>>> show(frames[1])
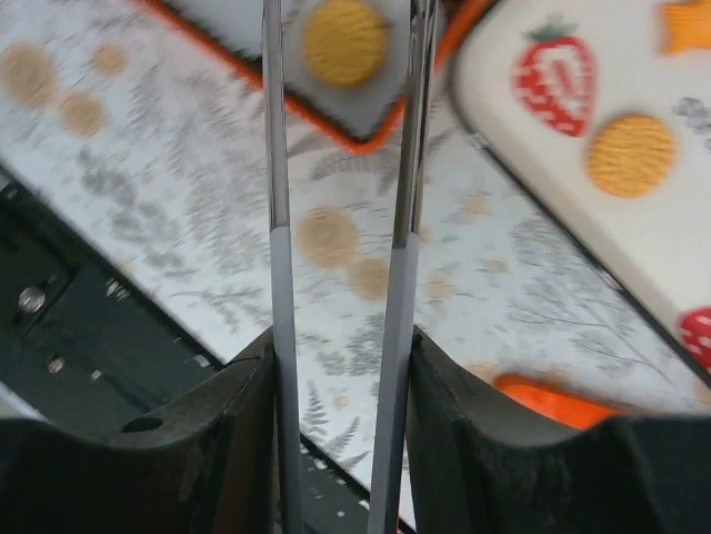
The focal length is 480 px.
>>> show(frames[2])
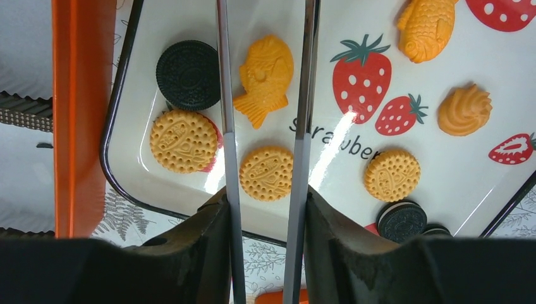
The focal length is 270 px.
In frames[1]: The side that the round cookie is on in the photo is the right.
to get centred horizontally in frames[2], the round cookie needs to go right.
